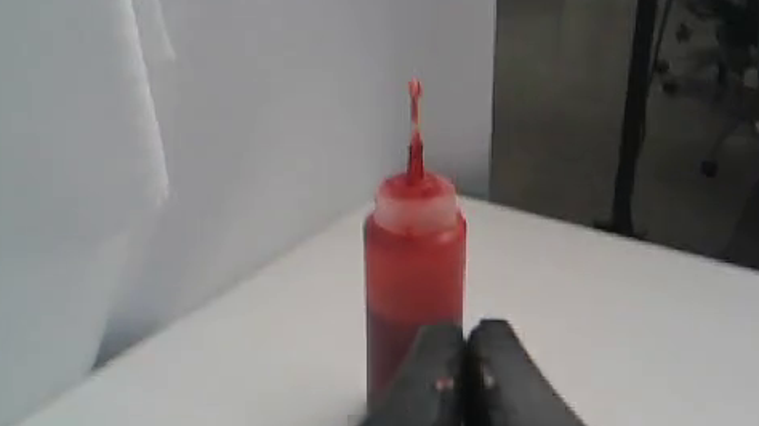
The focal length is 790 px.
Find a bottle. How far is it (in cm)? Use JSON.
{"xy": [417, 265], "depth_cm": 50.4}
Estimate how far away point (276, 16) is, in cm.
68.5
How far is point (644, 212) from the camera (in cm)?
279.7
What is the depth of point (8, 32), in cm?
40.4
